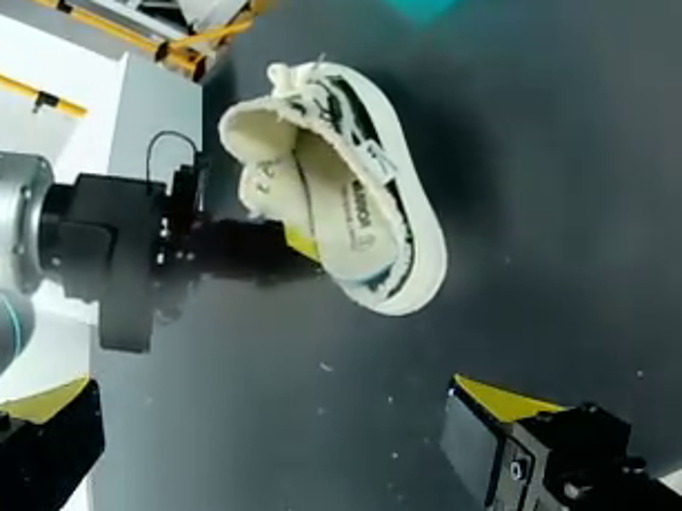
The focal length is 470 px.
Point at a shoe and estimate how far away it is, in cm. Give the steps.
Pixel: (329, 178)
Edge pixels: (261, 99), (446, 275)
Apparent span = √((446 - 261)² + (275 - 99)²) = 255 px
Actual span ≈ 17.8 cm
Distance from the camera = focal length × actual span / apparent span = 470 × 17.8 / 255 = 32.8 cm
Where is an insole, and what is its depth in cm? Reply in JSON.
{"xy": [354, 238], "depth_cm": 33.1}
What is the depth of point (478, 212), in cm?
30.8
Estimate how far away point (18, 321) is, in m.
0.341
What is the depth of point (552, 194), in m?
0.267
